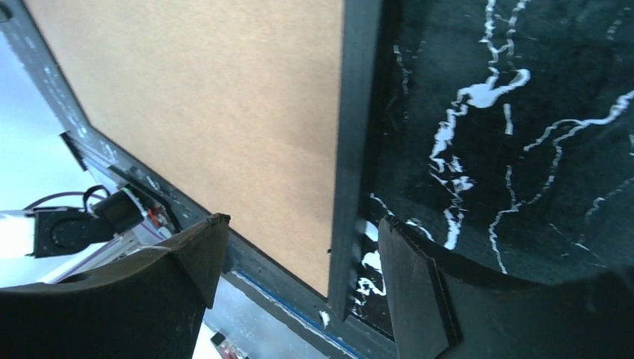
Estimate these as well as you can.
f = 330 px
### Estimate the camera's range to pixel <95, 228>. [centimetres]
about 46.0 centimeters

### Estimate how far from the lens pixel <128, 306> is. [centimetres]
about 7.0 centimeters

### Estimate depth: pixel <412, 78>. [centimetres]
about 12.6 centimeters

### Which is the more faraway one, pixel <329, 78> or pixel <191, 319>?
pixel <329, 78>

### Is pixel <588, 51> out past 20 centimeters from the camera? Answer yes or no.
no

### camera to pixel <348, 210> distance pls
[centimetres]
about 18.4 centimeters

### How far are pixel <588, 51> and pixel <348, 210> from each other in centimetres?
about 12.3 centimeters

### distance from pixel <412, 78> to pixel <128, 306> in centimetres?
about 11.8 centimeters

